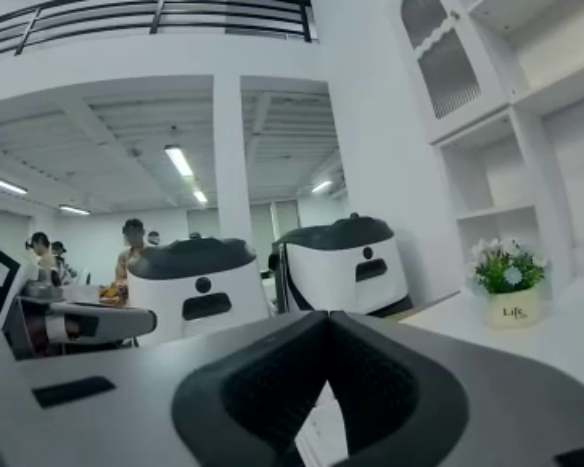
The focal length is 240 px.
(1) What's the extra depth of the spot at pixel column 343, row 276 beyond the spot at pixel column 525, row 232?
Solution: 386 millimetres
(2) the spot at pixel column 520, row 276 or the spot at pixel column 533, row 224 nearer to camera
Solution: the spot at pixel column 520, row 276
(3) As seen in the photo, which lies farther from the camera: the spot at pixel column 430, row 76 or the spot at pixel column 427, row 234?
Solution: the spot at pixel column 427, row 234
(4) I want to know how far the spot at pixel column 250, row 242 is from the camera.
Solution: 1706 millimetres
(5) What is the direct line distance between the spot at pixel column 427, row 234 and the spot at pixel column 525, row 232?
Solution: 508 millimetres
